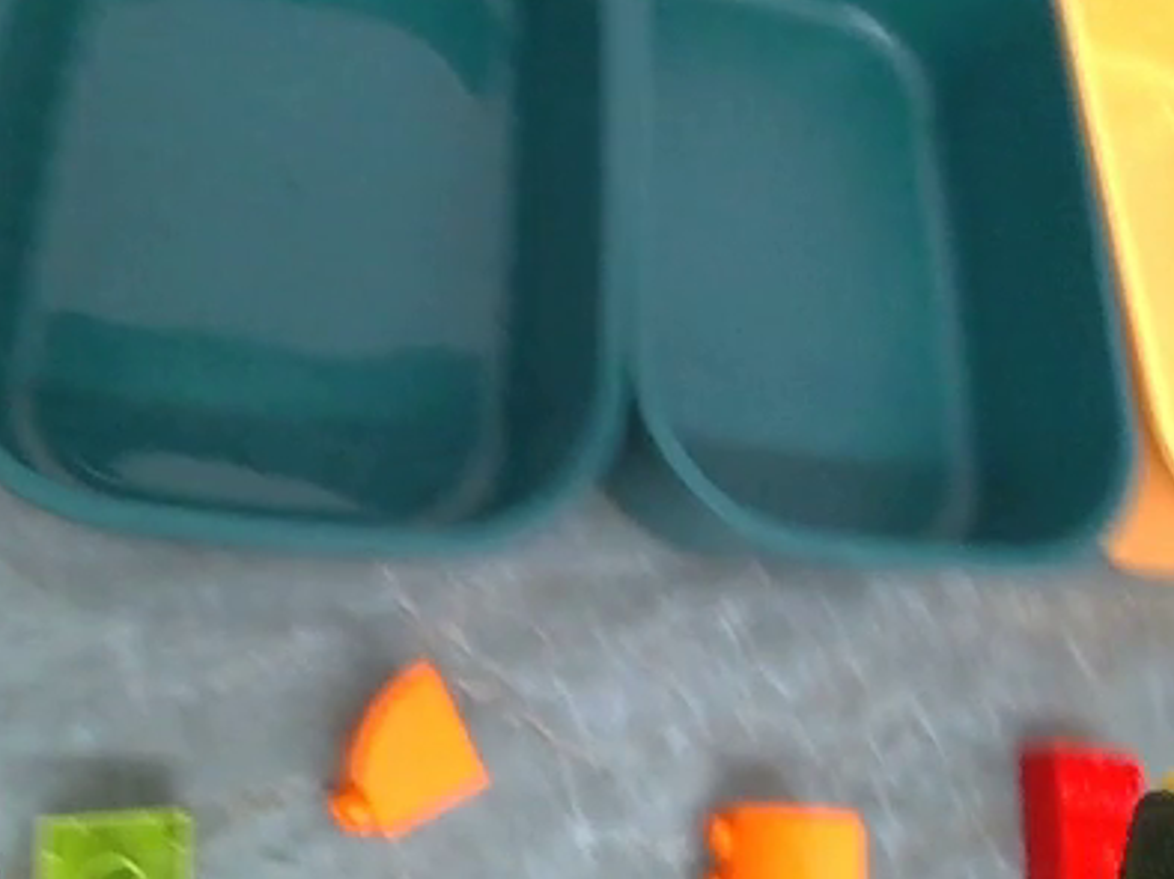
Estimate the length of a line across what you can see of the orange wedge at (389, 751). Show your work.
Actual size ≈ 3.0 cm
Edge pixels: (366, 707), (426, 820)
Size in the image = sqrt((426 - 366)^2 + (820 - 707)^2) = 128 px
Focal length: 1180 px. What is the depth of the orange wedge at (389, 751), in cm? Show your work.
Depth = focal length * actual size / size in the image = 1180 * 3.0 / 128 = 27.7 cm
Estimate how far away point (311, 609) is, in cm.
31.9
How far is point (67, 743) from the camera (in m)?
0.289
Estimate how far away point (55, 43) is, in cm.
33.0
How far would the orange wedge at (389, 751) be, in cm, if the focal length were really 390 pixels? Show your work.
Depth = focal length * actual size / size in the image = 390 * 3.0 / 128 = 9.1 cm
